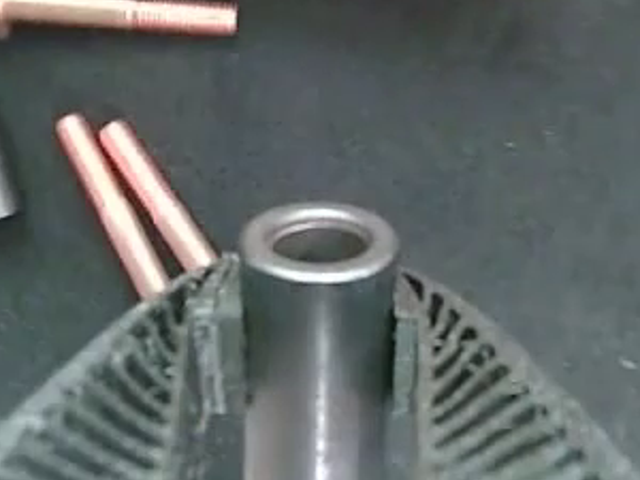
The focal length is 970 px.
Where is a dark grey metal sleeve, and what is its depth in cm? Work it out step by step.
Pixel: (306, 412)
Opposite edges: (246, 362), (391, 362)
Span in pixels = 391 − 246 = 145 px
Actual span ≈ 1.9 cm
Depth = focal length × actual span / span in pixels = 970 × 1.9 / 145 = 12.7 cm
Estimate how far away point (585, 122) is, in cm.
27.7
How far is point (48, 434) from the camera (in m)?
0.095
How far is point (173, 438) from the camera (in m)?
0.097
